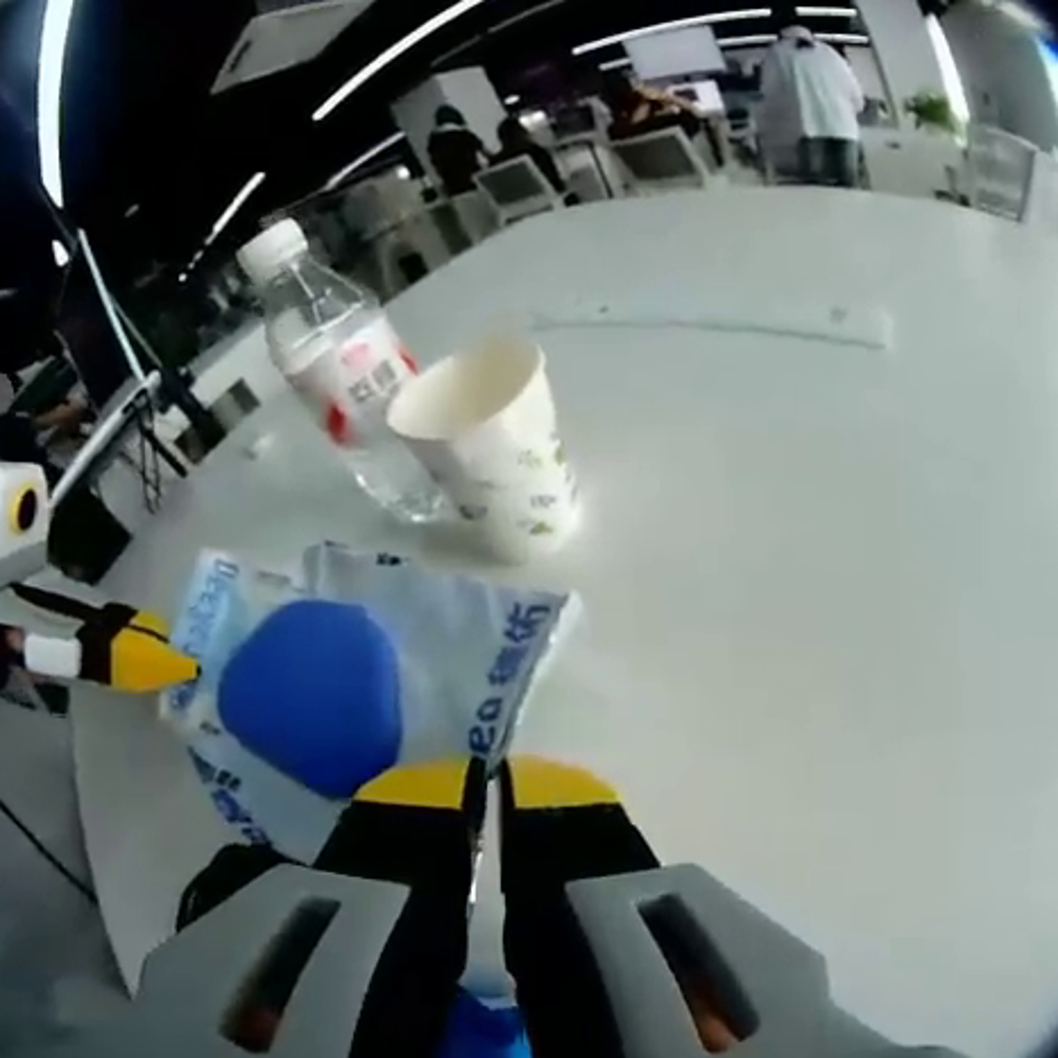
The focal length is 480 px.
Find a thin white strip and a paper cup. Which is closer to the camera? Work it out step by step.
Thin white strip: at (397, 137), depth ≈ 378.3 cm
Paper cup: at (463, 438), depth ≈ 15.9 cm
Depths: 15.9 < 378.3
Closer: paper cup
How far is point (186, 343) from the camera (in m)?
4.04
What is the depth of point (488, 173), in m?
2.28
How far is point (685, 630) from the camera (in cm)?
16.0
